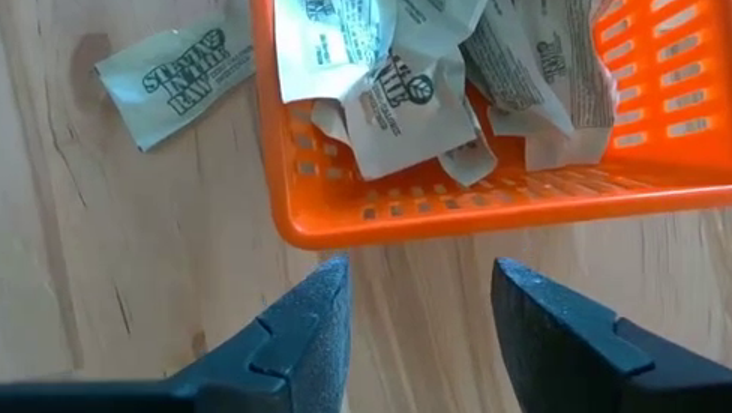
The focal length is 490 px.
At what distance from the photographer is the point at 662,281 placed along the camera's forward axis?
0.536 feet

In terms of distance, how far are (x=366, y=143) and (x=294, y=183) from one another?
3.4 cm

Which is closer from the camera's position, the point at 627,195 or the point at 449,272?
the point at 627,195

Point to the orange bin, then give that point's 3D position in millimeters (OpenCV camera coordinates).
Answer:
(674, 86), at (83, -32, 127)

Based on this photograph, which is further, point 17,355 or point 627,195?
point 17,355

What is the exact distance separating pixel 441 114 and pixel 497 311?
0.203 feet

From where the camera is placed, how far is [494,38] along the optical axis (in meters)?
0.144

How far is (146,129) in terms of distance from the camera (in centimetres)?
17.0

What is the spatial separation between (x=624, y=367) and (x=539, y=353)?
0.022 metres

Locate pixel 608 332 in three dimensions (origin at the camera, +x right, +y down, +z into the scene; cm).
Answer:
(3.5, 1.8, 7.0)

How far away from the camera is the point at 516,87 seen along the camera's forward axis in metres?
0.144

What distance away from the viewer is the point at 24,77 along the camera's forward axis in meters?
0.177

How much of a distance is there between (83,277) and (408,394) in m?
0.122

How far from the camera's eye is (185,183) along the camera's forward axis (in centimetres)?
17.4

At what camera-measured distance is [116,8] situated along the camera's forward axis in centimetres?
17.5

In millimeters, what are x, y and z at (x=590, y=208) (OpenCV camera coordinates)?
(51, 0, 109)

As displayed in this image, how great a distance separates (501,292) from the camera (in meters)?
0.097

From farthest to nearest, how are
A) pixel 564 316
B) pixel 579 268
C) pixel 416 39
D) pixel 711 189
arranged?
pixel 579 268 → pixel 416 39 → pixel 711 189 → pixel 564 316
